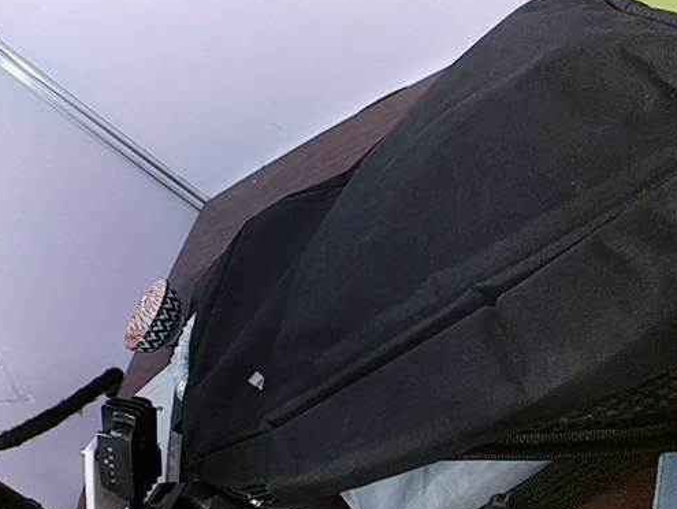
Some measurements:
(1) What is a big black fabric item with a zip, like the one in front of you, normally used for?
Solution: It is normally used for carrying and storing belongings.
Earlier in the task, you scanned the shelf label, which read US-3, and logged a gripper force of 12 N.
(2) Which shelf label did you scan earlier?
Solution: Shelf label US-3
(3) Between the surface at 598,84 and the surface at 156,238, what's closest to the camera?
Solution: The surface at 598,84 sits closer.
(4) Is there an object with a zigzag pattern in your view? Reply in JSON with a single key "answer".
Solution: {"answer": "yes"}
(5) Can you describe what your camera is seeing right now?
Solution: A large black fabric bag lies across a dark brown wooden surface beside pale walls, with a small patterned bowl-shaped object and some black gear near the left edge.
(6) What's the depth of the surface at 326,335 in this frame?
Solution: Its depth is about 22.6 centimetres.
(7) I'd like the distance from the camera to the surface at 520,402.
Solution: Maybe 12.9 centimetres.
